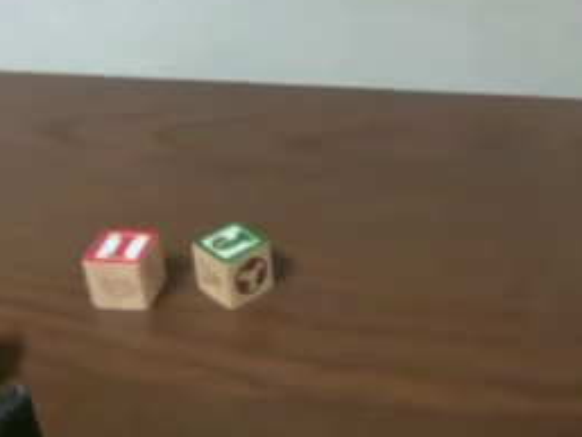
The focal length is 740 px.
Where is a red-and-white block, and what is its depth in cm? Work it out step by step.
Pixel: (125, 268)
Endpoints: (84, 269), (164, 269)
Apparent size = 164 - 84 = 80 px
Actual size ≈ 3.9 cm
Distance = focal length · actual size / apparent size = 740 · 3.9 / 80 = 36.1 cm
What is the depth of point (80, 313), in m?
0.379
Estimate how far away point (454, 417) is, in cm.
32.0
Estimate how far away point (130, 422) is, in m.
0.317
